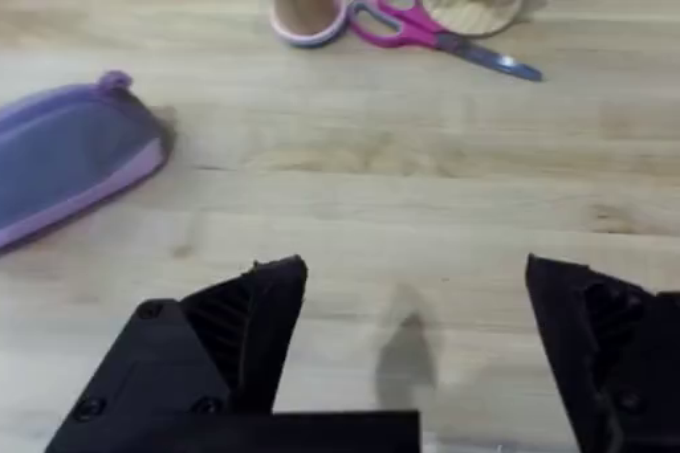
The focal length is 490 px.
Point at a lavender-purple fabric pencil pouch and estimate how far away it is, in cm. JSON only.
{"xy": [76, 143], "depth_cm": 40.0}
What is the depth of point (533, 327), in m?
0.396
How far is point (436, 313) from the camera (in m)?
0.404
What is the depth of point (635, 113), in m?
0.452
